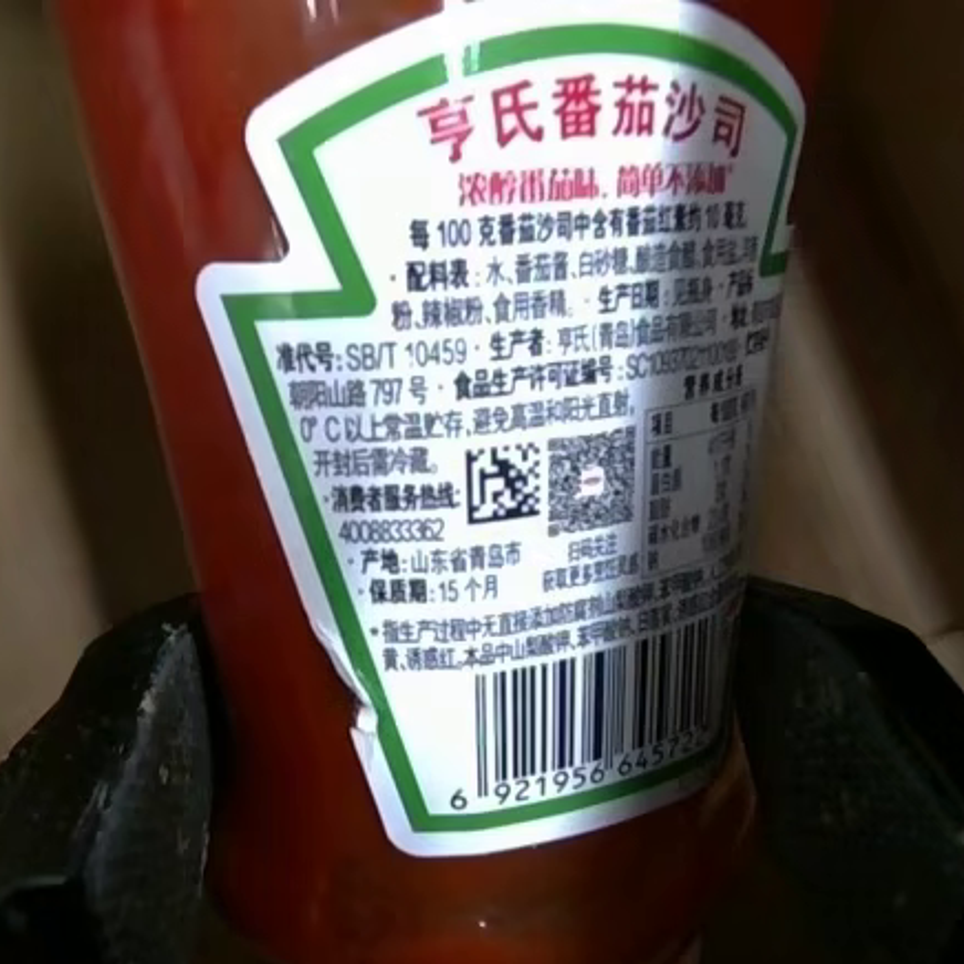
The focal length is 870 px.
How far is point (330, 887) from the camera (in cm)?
7.8
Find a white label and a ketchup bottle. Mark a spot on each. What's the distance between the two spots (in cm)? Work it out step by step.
White label: at (496, 370), depth: about 6.2 cm
Ketchup bottle: at (452, 253), depth: about 6.0 cm
Difference across the image: about 0.8 cm
Depth difference = 6.2 - 6.0 = 0.2 cm
Distance = sqrt(difference across the image^2 + depth difference^2) = sqrt(0.8^2 + 0.2^2) = 0.8 cm
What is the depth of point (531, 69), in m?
0.058
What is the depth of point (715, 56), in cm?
6.2
